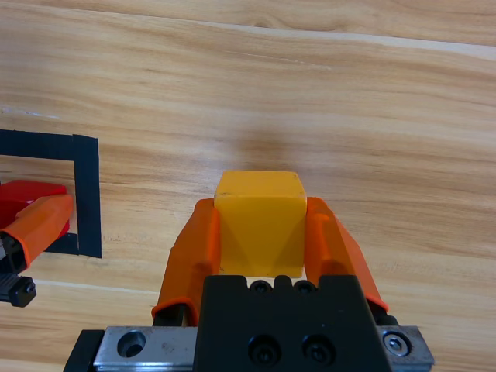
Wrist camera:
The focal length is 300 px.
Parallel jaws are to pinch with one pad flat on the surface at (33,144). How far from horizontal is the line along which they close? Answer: 90°
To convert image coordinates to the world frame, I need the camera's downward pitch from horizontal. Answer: 75°
